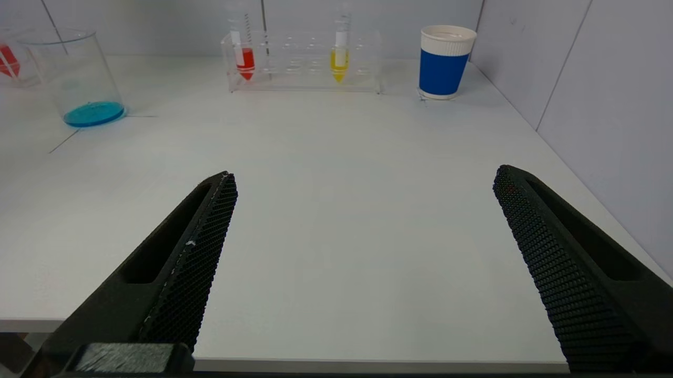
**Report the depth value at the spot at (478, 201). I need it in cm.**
Approx. 33.1 cm.

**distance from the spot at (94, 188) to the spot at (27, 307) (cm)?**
Approx. 13.8 cm.

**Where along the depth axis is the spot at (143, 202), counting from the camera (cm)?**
Approx. 32.3 cm.

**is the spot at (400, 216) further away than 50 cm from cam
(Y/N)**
N.

